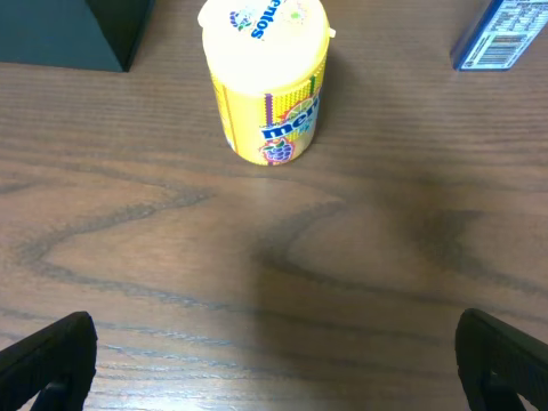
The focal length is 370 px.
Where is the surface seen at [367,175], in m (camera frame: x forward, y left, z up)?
(0.227, -0.057, 0.019)

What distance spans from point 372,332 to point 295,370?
45mm

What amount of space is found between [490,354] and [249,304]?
0.14 meters

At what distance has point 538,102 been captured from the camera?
24.5 cm

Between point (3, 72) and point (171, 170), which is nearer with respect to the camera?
point (171, 170)

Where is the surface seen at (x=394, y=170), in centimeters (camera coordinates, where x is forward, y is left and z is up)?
(22.8, -7.4, 2.1)

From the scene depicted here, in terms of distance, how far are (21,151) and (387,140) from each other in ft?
0.78

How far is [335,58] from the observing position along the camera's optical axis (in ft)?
0.86

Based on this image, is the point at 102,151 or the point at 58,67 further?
the point at 58,67

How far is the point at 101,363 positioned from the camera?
0.624ft

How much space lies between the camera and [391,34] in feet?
0.89

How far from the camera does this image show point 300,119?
0.619 ft

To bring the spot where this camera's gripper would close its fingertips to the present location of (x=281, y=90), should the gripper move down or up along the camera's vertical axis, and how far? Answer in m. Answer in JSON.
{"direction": "up", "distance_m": 0.084}

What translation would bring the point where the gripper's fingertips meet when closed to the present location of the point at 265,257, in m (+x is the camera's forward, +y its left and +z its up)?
(0.115, 0.004, 0.005)

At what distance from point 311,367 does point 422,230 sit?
3.89 inches

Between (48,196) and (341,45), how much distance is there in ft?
0.73

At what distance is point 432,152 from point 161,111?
0.18 meters

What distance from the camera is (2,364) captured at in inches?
2.67

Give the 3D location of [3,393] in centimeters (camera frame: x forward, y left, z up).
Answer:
(6.7, 4.9, -3.4)

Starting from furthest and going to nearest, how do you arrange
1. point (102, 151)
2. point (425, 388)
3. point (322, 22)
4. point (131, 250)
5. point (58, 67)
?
point (58, 67) → point (102, 151) → point (131, 250) → point (425, 388) → point (322, 22)

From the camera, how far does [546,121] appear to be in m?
0.24

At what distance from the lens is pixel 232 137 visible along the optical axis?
0.21 metres

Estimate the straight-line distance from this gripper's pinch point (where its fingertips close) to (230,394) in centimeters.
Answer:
10.9

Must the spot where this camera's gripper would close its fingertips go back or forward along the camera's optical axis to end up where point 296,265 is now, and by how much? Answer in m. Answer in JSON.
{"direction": "forward", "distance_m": 0.113}

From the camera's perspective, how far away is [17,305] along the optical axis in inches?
7.93

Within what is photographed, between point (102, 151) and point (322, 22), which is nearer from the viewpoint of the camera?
point (322, 22)

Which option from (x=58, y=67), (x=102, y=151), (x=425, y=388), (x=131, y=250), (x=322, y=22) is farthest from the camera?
(x=58, y=67)
